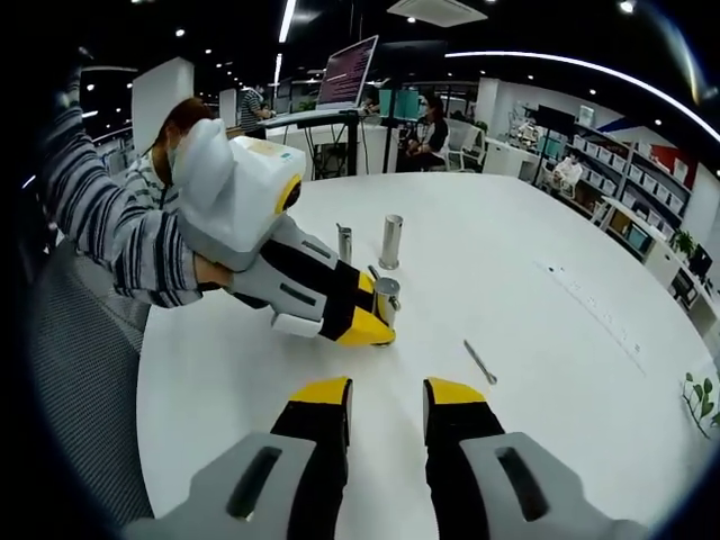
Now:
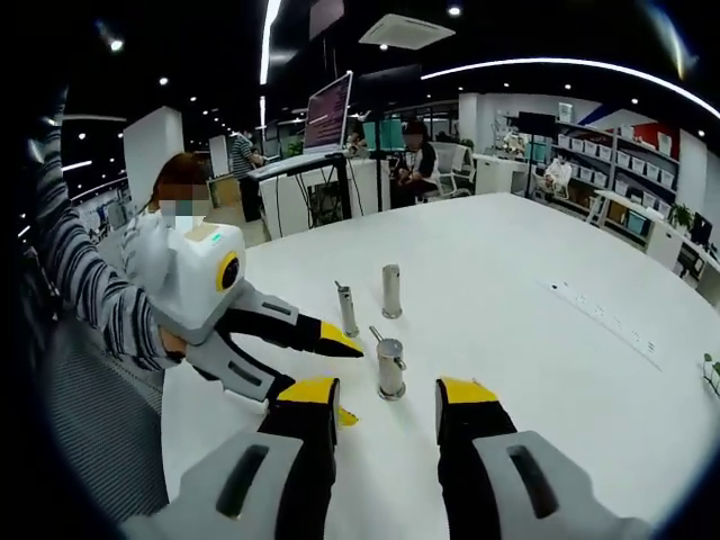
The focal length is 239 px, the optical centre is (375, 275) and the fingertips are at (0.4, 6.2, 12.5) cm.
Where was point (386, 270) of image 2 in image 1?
[389, 219]
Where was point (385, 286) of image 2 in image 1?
[386, 235]
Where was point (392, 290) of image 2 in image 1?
[392, 240]
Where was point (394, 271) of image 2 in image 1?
[397, 221]
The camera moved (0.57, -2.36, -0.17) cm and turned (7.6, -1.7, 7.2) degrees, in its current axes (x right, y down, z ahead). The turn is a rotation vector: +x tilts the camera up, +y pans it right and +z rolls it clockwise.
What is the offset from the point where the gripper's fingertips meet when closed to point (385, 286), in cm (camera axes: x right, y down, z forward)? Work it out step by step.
In image 1: (386, 235)
Lens distortion: small
Without the rotation = (386, 235) rotated by (-7.6, 1.7, -7.2) degrees = (390, 265)
Shift in y = 265 - 286 = -21 px
Pixels from centre = 265 - 275 = -10 px
Depth = (focal length · move down - pixels from centre · move ahead) / shift = (239 · (-2.36) - (-10) · (-0.17)) / (-21) = (-564.04 - 1.7) / (-21) = -565.74 / (-21) = 26.9 cm
Right of the camera = (x - centre x) · depth / focal length = (385 - 375) · 26.9 / 239 = 1.1 cm
Down from the camera = (y - centre y) · depth / focal length = (286 - 275) · 26.9 / 239 = 1.2 cm
From the fingertips = (right, down, depth) - fingertips = (1.1, 1.2, 26.9) - (0.4, 6.2, 12.5) = (0.7, -5.0, 14.4) cm
Would the fingertips close on that exact spot? no
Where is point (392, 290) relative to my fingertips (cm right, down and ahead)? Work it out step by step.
In image 1: (392, 240)
Lens distortion: small
Without the rotation = (392, 240) rotated by (-7.6, 1.7, -7.2) degrees = (396, 270)
Shift in y = 270 - 290 = -20 px
Pixels from centre = 270 - 275 = -5 px
Depth = (focal length · move down - pixels from centre · move ahead) / shift = (239 · (-2.36) - (-5) · (-0.17)) / (-20) = (-564.04 - 0.85) / (-20) = -564.89 / (-20) = 28.2 cm
Right of the camera = (x - centre x) · depth / focal length = (392 - 375) · 28.2 / 239 = 2.0 cm
Down from the camera = (y - centre y) · depth / focal length = (290 - 275) · 28.2 / 239 = 1.8 cm
From the fingertips = (right, down, depth) - fingertips = (2.0, 1.8, 28.2) - (0.4, 6.2, 12.5) = (1.6, -4.4, 15.7) cm
Would the fingertips close on that exact spot? no
